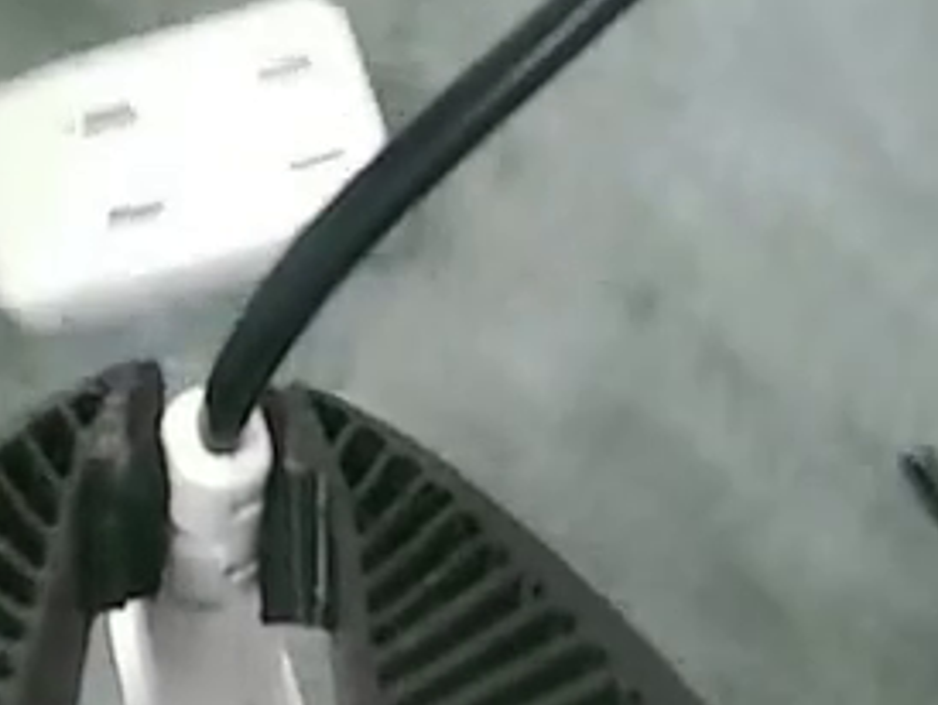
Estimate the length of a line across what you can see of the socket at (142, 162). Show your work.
Physical size ≈ 3.4 cm
Opposite edges: (110, 46), (181, 300)
Size in the image = sqrt((181 - 110)^2 + (300 - 46)^2) = 264 px
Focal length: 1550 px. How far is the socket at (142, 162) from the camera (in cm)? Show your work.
Depth = focal length * physical size / size in the image = 1550 * 3.4 / 264 = 20.0 cm
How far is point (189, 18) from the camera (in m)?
0.224
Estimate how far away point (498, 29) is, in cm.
23.1
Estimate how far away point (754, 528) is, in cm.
20.1
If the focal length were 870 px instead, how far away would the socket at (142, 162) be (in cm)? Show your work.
Depth = focal length * physical size / size in the image = 870 * 3.4 / 264 = 11.2 cm
